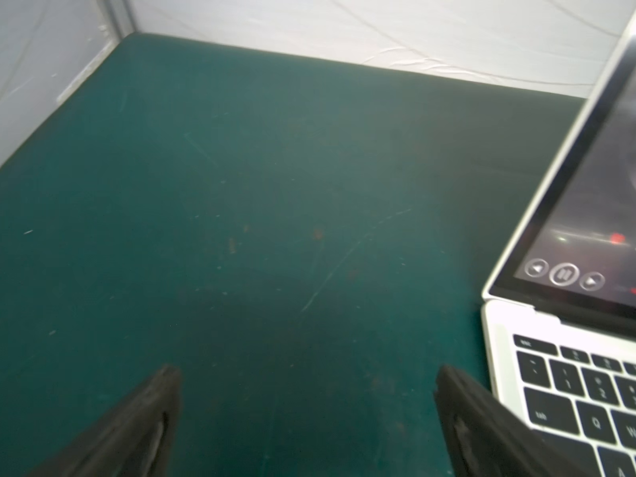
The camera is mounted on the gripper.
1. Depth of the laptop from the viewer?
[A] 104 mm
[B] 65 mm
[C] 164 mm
C
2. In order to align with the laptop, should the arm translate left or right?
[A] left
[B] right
B
